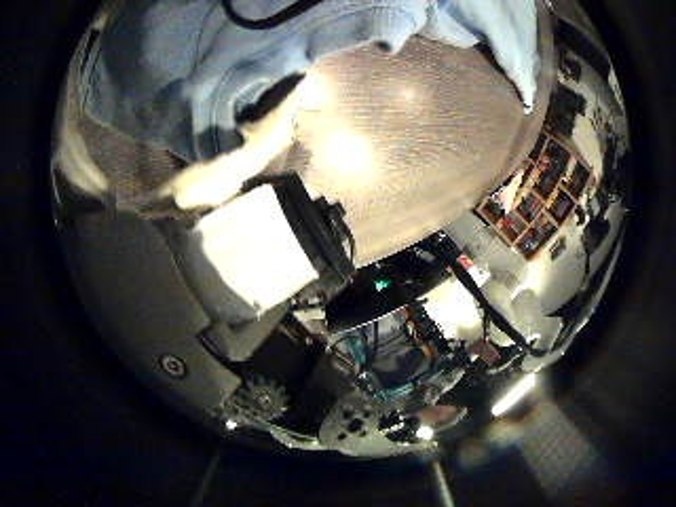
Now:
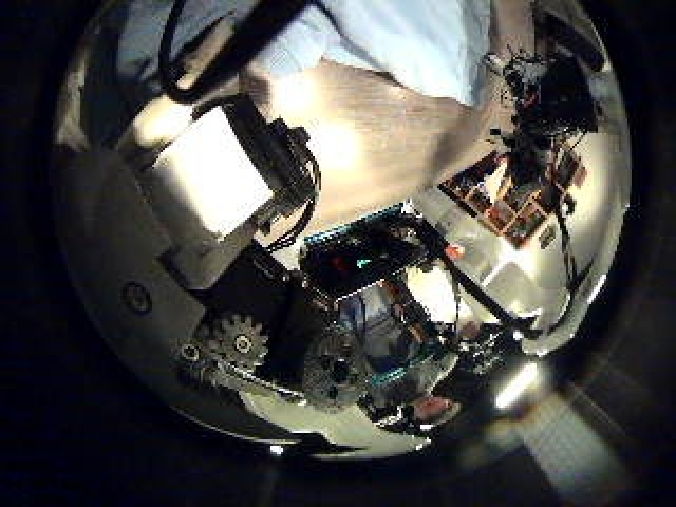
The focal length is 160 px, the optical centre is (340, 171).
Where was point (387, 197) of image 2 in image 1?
[427, 231]
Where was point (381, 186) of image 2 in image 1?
[425, 223]
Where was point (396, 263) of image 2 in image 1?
[418, 288]
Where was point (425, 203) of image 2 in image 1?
[453, 226]
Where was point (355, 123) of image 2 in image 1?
[421, 157]
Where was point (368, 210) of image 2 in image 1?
[405, 246]
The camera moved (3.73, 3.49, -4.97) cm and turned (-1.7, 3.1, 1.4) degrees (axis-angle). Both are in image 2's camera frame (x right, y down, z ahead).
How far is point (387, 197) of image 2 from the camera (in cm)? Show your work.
Same point in image 1: (427, 231)
Lens distortion: too large to triangulate
Depth by eye ≈ 27.0 cm
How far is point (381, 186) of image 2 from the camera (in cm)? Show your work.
Same point in image 1: (425, 223)
Lens distortion: too large to triangulate
Depth by eye ≈ 24.2 cm
